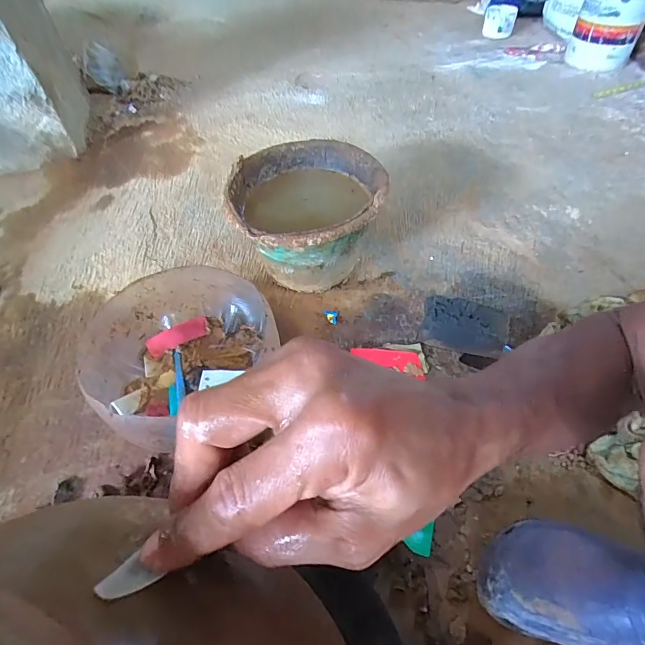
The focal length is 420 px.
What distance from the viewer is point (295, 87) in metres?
1.228

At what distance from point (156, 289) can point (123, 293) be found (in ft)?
0.149

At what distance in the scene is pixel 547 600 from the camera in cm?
39.5

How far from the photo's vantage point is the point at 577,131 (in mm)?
973

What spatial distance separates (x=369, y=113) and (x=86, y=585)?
115.3cm

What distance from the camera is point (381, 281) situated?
72.6cm

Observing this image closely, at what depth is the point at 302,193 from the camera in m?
0.742

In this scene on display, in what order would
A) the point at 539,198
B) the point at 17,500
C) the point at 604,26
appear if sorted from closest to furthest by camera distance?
the point at 17,500 → the point at 539,198 → the point at 604,26

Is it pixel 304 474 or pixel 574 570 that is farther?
pixel 574 570

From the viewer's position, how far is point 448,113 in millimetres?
1059

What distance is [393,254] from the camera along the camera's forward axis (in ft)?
2.485

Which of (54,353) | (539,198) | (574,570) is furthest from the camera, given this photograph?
(539,198)

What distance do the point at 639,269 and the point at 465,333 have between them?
36.7cm

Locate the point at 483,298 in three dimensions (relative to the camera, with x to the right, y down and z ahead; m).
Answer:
(0.267, -0.040, 0.693)

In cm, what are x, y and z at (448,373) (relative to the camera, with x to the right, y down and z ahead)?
(18.4, 7.4, 61.1)

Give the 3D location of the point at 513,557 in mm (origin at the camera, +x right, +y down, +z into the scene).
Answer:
(194, 238, 423)

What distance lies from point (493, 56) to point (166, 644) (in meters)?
1.547

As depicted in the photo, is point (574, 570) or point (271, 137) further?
point (271, 137)

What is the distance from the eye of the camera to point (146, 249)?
2.681 ft

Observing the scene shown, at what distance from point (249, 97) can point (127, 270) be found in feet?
2.399

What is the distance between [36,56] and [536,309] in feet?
3.779

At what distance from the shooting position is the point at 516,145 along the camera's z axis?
3.153ft

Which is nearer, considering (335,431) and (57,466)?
(335,431)
